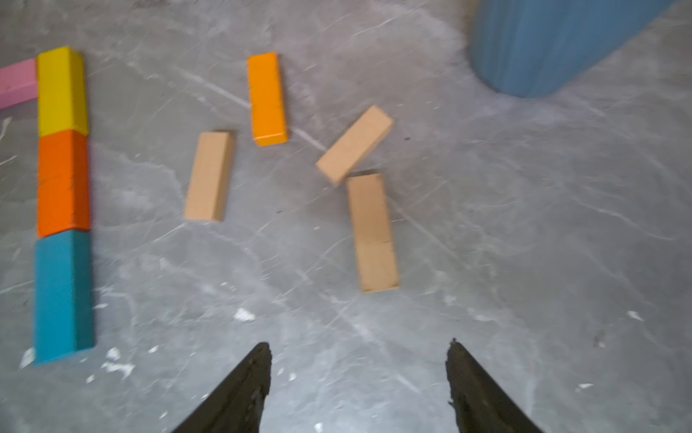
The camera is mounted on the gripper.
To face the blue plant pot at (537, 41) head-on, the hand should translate 13.7 cm to the right and 11.7 cm up.
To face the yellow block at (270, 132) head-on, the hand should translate 7.7 cm to the left and 5.4 cm up.
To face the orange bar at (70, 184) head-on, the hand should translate 24.7 cm to the left and 1.8 cm up.
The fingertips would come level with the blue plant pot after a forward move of 15.7 cm.
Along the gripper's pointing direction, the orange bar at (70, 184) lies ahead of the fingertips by 13.6 cm.
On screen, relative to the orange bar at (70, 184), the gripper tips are lower.
